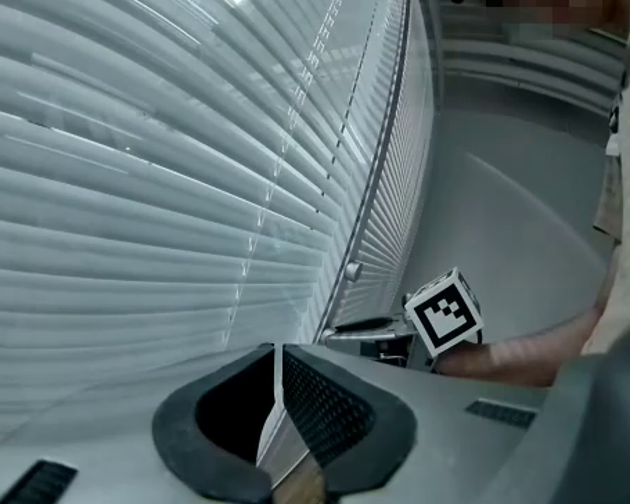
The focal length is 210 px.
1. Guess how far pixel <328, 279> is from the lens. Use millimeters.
about 310 mm
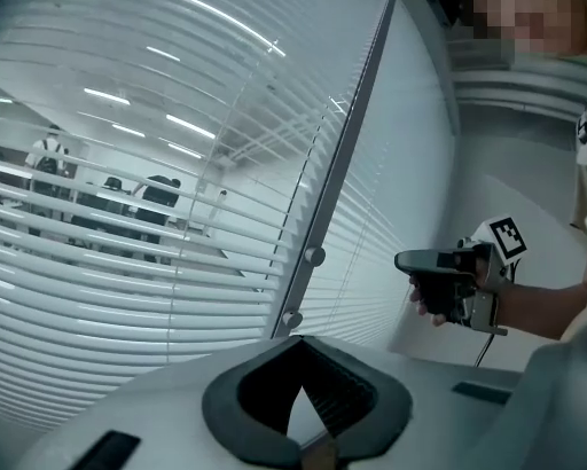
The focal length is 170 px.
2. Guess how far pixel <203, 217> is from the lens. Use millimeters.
about 192 mm
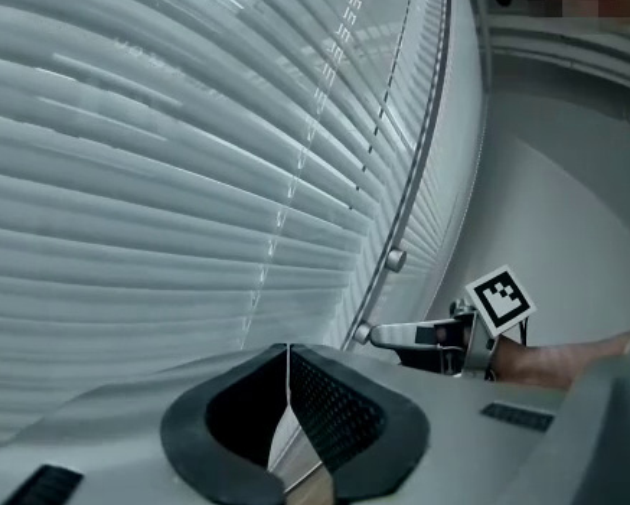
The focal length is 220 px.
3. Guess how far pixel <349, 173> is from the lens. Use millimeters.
about 204 mm
